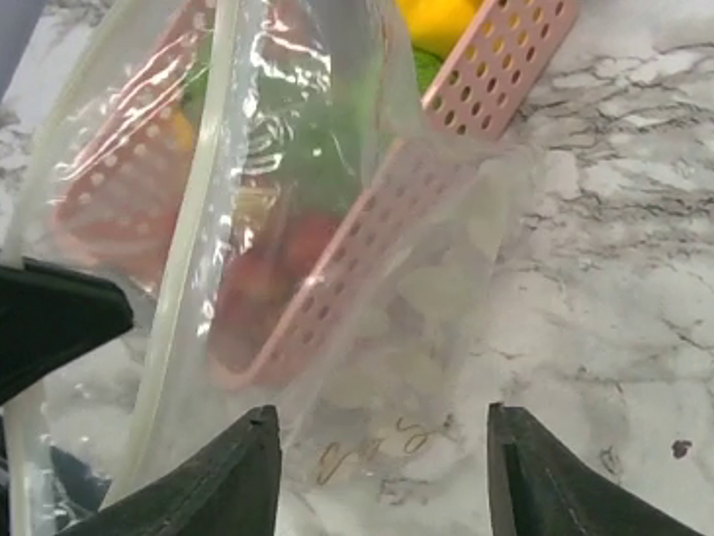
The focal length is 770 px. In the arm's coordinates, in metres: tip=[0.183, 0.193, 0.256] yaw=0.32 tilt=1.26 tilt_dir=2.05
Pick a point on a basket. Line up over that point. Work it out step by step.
Basket: pixel (503, 36)
Spot straight below the gripper: (644, 527)
Offset right in the picture ≈ -0.029 m
Offset up in the picture ≈ 0.238 m
Picture right, in the arm's axes = (cos(yaw), sin(yaw)) = (cos(0.32), sin(0.32)) = (0.949, 0.315)
Picture up, in the arm's axes = (-sin(yaw), cos(yaw)) = (-0.315, 0.949)
Move = offset right · picture right + offset up · picture up = -0.029 · (0.949, 0.315) + 0.238 · (-0.315, 0.949) = (-0.102, 0.217) m
Goal = tip + move = (0.183, 0.193) + (-0.102, 0.217) = (0.081, 0.410) m
Distance to move = √((-0.102)² + 0.217²) = 0.240 m
Lined up already (within 0.02 m)? 0.240 ≥ 0.02, so no
